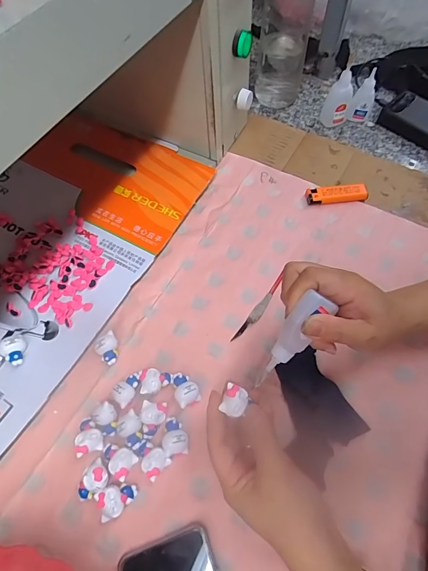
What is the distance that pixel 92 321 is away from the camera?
404 millimetres

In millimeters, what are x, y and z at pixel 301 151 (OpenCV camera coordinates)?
(131, -202, 536)

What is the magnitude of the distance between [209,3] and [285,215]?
0.805 feet

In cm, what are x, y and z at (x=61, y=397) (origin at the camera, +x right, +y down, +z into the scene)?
(-16.2, 11.9, 37.7)

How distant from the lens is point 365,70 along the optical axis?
62.7 cm

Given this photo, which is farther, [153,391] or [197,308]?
[197,308]

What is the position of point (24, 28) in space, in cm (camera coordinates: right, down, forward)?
(-11.0, -15.0, 20.7)

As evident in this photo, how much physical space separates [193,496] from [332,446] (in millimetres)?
140

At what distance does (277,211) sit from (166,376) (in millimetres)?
260

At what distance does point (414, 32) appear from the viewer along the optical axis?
0.653 m

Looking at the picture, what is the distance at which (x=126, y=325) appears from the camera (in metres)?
0.412

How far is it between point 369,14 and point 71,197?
24.31 inches

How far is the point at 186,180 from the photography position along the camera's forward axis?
1.625 ft

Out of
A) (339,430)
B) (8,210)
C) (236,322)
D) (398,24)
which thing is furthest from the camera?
(398,24)

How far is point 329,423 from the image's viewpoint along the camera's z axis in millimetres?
350

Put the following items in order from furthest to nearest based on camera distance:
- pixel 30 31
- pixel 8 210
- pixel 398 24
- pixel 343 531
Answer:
pixel 398 24 → pixel 8 210 → pixel 343 531 → pixel 30 31

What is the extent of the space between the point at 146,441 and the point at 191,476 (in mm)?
54

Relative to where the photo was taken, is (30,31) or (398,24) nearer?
(30,31)

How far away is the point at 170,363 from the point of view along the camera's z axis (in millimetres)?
388

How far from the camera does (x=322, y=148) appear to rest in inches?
21.14

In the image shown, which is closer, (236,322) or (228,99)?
(236,322)

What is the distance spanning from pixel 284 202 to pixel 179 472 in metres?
0.354

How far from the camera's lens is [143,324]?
41.3cm
